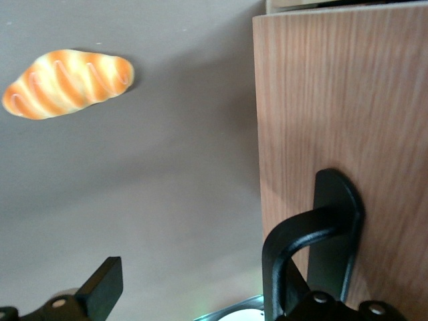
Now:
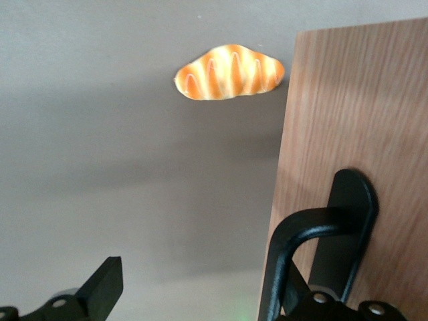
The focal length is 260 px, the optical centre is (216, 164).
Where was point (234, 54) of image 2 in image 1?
[56, 63]
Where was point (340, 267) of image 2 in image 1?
moved
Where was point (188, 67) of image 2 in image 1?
[12, 86]
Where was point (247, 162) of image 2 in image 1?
[134, 169]
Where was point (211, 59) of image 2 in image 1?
[32, 74]
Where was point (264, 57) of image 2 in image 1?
[99, 58]
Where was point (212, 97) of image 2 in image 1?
[54, 113]
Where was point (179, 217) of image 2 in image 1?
[83, 236]
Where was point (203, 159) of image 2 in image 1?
[84, 175]
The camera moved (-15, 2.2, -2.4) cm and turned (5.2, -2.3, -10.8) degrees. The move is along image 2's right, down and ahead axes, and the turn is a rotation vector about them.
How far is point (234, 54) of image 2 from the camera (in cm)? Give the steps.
Same point in image 1: (56, 63)
Lens distortion: small
Without the rotation = (56, 63) rotated by (-5.2, 2.3, 10.8) degrees = (93, 66)
Shift in x = 93 - 234 = -141 px
Pixels from centre = 93 - 216 = -123 px
Depth = (focal length × move right - pixels from centre × move ahead) / shift = (260 × (-15) - (-123) × (-2.4)) / (-141) = (-3900 - 295.2) / (-141) = -4195.2 / (-141) = 29.8 cm
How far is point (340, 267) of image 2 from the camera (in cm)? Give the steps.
Same point in image 1: it moved, so can't triangulate
Estimated depth ≈ 13.0 cm
